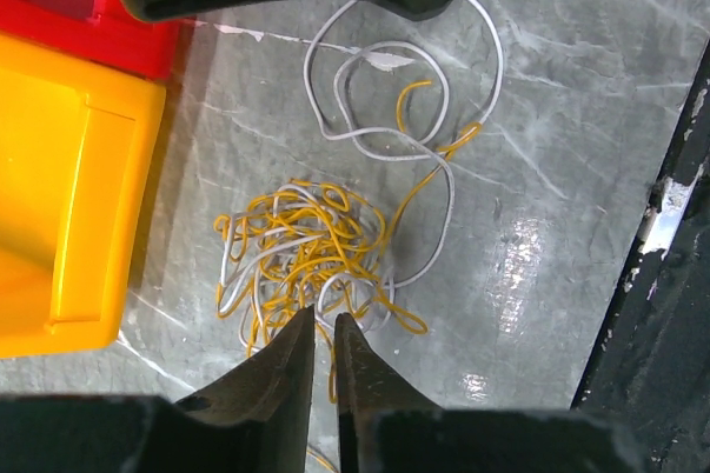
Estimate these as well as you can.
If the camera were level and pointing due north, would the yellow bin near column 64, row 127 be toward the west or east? West
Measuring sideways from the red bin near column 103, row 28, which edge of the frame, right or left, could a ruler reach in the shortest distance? Left
